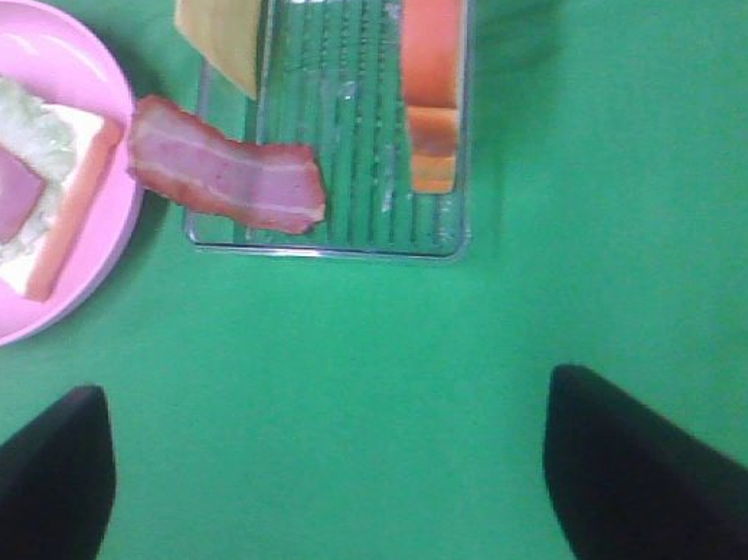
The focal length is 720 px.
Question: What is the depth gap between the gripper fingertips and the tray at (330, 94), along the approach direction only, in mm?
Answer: ~292 millimeters

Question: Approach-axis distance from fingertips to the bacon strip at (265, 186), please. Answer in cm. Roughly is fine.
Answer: ~26 centimeters

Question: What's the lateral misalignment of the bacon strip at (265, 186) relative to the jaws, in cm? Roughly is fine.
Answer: left by 2 centimeters

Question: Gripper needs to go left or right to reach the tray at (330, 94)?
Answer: right

